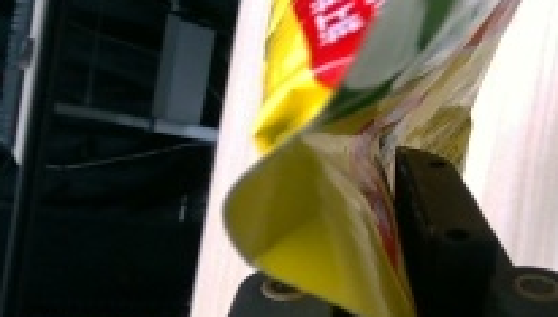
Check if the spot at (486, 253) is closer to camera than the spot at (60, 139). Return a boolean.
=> True
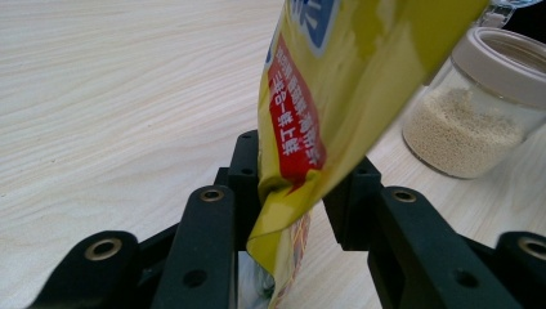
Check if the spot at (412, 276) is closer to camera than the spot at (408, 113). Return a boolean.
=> True
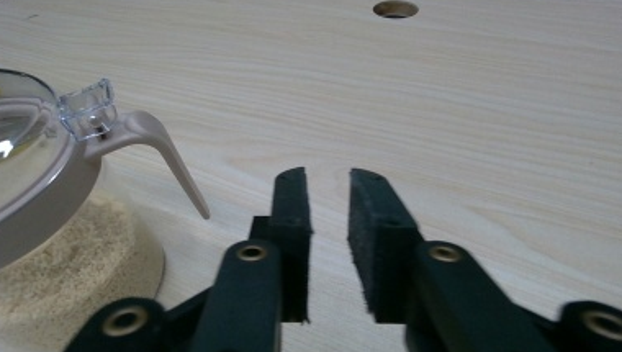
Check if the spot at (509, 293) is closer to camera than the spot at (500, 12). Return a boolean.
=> True
